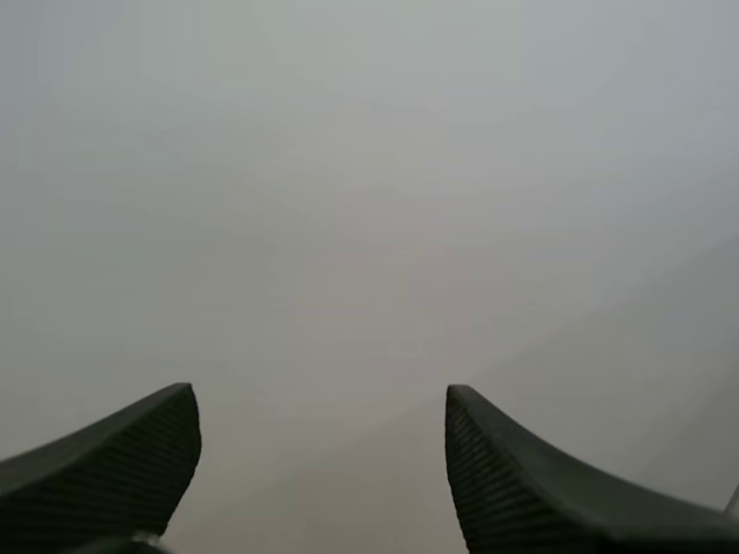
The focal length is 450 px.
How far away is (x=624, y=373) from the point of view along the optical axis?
1.362ft

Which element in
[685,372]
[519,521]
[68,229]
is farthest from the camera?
[685,372]

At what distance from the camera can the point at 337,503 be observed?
49.2cm

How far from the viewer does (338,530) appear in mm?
513

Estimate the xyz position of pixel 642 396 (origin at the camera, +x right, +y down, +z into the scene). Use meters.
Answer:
(0.260, 0.111, 0.427)

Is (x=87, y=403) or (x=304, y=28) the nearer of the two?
(x=304, y=28)

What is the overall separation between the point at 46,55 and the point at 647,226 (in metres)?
0.449

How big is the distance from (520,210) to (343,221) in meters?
0.136

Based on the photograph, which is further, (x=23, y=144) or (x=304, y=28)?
(x=23, y=144)

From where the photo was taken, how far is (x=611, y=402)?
1.408 ft

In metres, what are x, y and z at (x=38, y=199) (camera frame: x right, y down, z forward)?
(-0.251, -0.062, 0.333)

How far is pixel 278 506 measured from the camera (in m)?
0.495

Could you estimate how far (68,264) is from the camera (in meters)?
0.358

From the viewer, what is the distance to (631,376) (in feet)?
1.366

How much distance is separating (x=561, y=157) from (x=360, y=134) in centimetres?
14.9

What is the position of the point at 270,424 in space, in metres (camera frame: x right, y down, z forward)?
(-0.100, 0.140, 0.439)

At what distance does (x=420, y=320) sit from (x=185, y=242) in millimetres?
202

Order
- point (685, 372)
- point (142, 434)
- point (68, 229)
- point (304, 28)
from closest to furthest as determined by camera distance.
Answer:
1. point (142, 434)
2. point (304, 28)
3. point (68, 229)
4. point (685, 372)

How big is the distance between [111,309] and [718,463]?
2.020 ft

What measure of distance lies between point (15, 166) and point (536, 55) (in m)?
0.377

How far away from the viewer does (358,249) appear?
1.168 ft

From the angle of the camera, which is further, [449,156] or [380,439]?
[380,439]

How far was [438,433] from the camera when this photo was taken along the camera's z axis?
1.461 ft
